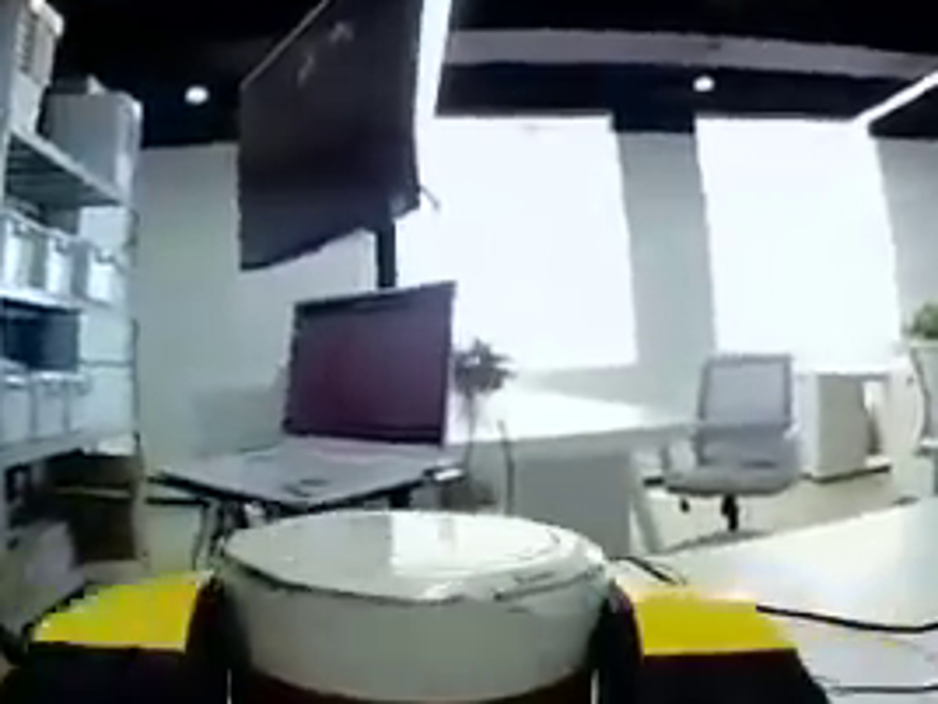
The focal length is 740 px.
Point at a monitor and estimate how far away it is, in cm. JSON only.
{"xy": [369, 355], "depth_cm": 105.6}
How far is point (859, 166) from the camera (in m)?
4.733
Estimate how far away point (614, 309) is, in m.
4.660
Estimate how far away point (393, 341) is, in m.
1.027
